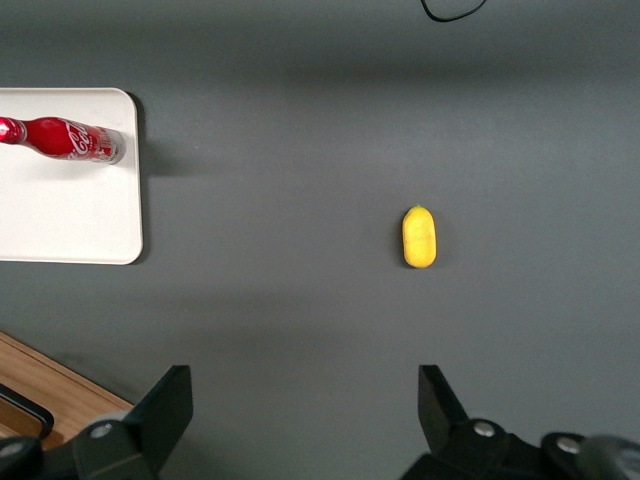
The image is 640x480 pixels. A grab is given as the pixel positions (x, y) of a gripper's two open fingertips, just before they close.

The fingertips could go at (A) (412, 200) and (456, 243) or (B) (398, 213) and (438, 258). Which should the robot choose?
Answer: B

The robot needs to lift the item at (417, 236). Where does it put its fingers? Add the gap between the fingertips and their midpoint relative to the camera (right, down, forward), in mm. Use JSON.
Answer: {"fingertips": [[394, 236], [439, 235]], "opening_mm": 63, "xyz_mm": [132, -6, 553]}

